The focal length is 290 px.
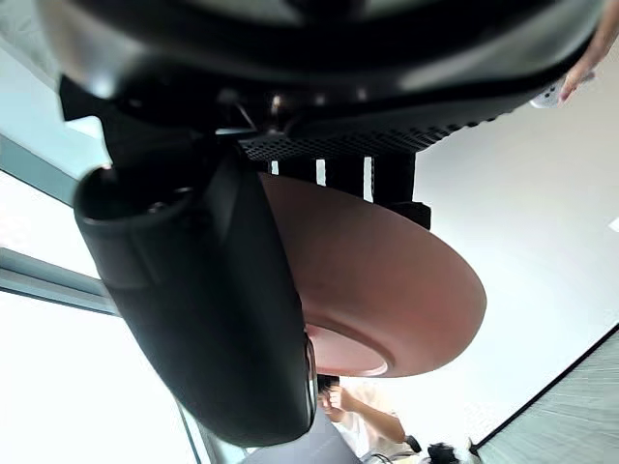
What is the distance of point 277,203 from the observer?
8.9 cm

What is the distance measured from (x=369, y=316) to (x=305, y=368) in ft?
0.080

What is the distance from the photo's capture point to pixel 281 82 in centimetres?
4.6

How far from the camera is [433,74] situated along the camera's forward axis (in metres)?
0.045

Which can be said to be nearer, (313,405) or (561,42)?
(561,42)

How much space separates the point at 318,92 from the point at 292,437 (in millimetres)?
94

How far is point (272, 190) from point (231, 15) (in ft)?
0.171

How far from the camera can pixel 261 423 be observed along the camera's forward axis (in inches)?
2.92

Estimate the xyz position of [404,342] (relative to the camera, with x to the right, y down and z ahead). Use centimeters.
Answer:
(2.9, 3.4, 9.4)

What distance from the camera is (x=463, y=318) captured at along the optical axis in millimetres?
99

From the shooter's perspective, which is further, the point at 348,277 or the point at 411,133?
the point at 348,277

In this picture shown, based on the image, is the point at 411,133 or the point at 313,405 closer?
the point at 411,133

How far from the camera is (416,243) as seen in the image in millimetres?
92

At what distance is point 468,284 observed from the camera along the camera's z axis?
0.100 m

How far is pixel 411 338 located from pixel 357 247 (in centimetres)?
3.6

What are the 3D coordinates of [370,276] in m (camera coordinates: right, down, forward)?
(0.017, 0.012, 0.087)

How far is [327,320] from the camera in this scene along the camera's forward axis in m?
0.089

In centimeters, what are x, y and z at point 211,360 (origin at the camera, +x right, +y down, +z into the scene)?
(-2.1, 2.6, 6.1)

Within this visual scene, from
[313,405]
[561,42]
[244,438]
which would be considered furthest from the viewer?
[313,405]

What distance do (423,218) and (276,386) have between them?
0.272 ft

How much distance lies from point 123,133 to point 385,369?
115 mm

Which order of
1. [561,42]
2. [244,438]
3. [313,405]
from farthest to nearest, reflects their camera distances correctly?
[313,405]
[244,438]
[561,42]

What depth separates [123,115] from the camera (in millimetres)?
48
